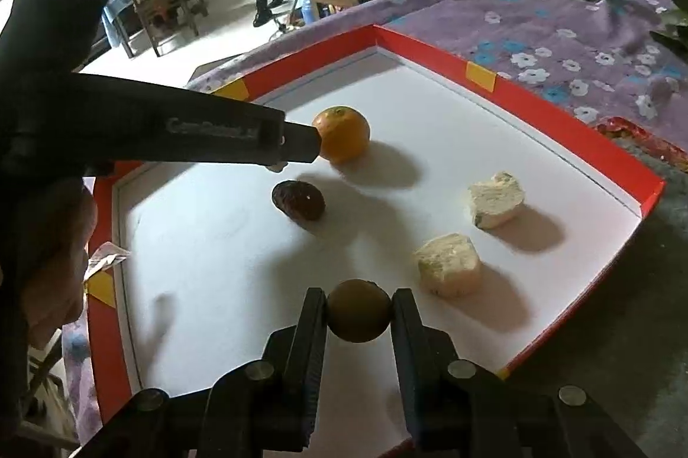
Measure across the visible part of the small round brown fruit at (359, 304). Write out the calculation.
Physical size ~ 2.0 cm
Edge pixels: (359, 279), (359, 343)
Size in the image = 343 - 279 = 64 px
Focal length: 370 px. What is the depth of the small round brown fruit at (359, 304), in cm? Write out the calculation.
Depth = focal length * physical size / size in the image = 370 * 2.0 / 64 = 11.6 cm
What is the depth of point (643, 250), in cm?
14.0
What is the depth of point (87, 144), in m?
0.065
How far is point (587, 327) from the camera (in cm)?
12.6
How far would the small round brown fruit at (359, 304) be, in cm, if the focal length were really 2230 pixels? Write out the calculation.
Depth = focal length * physical size / size in the image = 2230 * 2.0 / 64 = 69.7 cm
